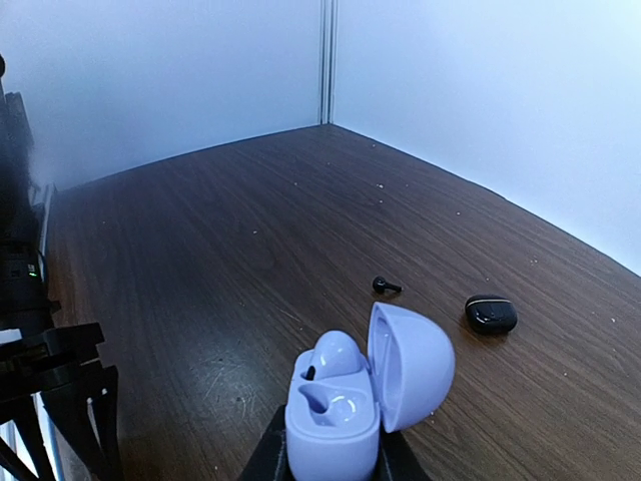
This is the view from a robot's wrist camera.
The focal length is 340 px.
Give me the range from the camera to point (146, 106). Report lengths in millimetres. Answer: around 615mm
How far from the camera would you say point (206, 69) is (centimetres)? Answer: around 66.0cm
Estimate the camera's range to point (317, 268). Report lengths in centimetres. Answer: around 38.1cm
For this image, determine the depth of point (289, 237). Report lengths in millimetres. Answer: around 429mm
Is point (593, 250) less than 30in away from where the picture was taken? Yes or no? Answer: yes
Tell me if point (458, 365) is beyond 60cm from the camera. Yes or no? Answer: no
